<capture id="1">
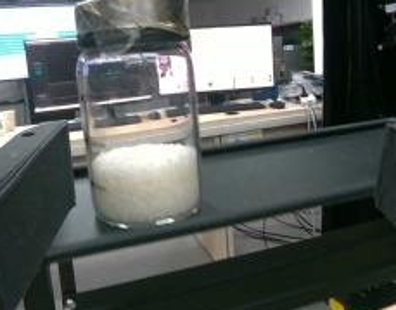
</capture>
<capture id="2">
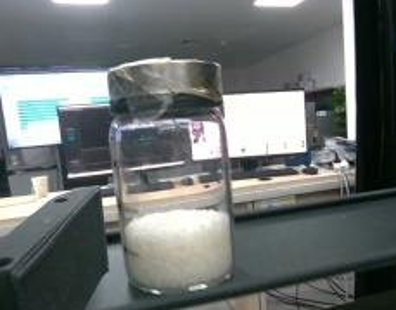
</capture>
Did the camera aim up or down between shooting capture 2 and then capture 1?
down

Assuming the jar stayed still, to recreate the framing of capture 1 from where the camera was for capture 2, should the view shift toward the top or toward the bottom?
toward the bottom

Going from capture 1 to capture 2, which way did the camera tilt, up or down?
up

